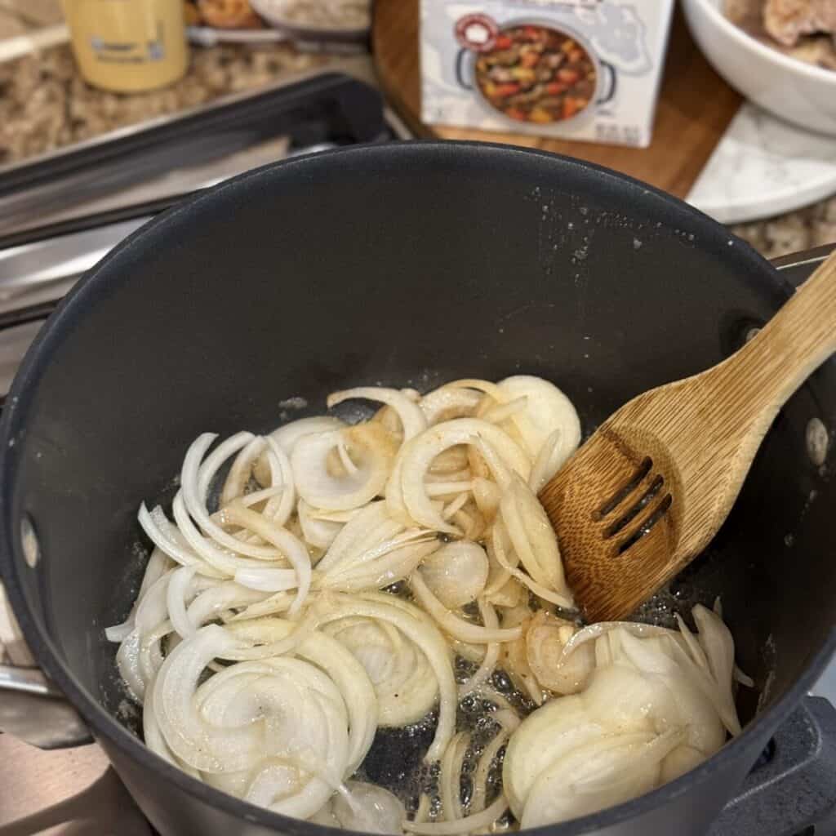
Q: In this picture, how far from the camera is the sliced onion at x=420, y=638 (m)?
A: approximately 0.624 m
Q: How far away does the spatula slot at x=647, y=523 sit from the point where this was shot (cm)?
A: approximately 61.3 cm
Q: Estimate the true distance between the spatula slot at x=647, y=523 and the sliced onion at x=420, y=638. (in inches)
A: approximately 3.9 in
